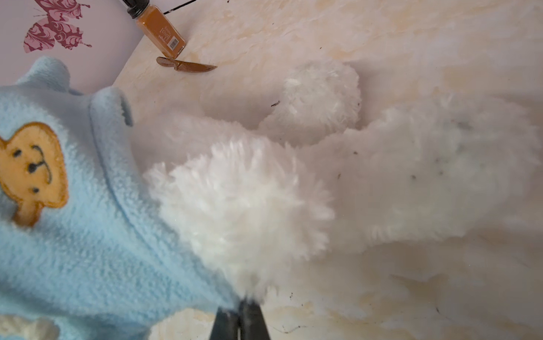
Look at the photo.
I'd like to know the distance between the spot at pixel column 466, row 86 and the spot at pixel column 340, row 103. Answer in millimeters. 86 millimeters.
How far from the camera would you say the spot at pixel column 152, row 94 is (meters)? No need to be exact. 0.45 meters.
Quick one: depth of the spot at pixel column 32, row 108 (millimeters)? 82 millimeters.
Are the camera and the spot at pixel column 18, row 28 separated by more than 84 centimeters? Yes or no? No.
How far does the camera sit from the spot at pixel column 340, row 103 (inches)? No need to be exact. 9 inches.
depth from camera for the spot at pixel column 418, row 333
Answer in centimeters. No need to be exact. 16 centimeters.
